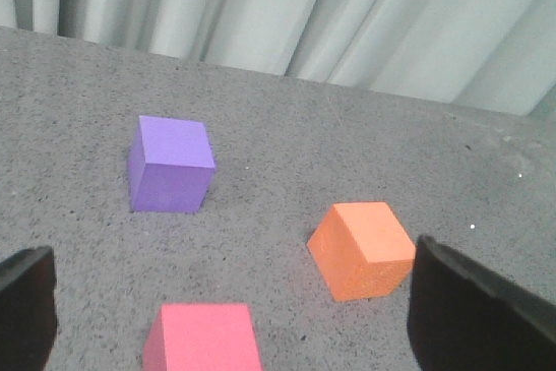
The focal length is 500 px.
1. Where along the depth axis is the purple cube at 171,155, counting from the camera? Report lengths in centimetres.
About 41.4 cm
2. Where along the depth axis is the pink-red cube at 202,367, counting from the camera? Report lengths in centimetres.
About 29.1 cm
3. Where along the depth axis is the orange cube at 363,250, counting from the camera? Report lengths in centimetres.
About 40.2 cm
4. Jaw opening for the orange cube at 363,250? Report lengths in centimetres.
About 8.0 cm
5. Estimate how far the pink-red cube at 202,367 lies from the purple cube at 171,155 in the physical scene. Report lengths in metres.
About 0.179 m
